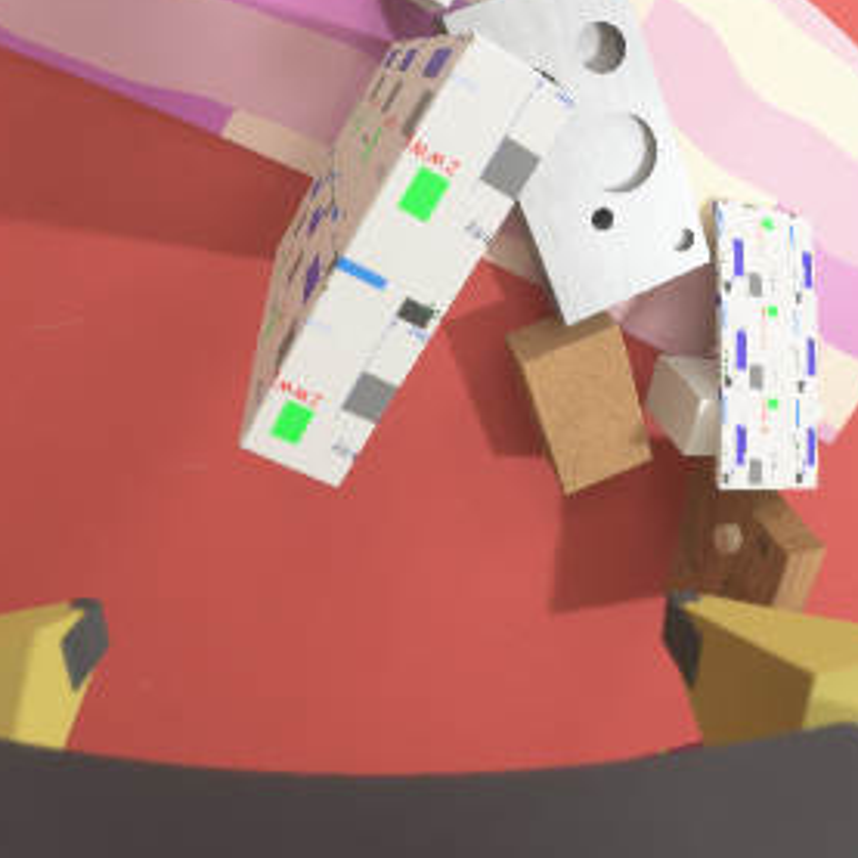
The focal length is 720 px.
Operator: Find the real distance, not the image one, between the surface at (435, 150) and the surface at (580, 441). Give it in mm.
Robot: 278
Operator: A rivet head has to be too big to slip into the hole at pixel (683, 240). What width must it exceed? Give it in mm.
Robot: 15
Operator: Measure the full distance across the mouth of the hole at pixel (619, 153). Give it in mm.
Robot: 44
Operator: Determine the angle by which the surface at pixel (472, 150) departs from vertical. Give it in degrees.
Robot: 90
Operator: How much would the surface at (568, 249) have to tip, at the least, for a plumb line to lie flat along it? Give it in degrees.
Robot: 90
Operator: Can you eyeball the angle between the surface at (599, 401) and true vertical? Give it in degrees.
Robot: 90
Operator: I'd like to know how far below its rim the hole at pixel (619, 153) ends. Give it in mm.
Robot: 6
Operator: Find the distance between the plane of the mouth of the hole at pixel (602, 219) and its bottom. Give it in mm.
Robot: 21
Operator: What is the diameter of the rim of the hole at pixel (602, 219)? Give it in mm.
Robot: 13
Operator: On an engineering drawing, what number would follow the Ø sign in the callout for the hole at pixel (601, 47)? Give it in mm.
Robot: 27
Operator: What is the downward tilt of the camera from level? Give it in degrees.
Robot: 59
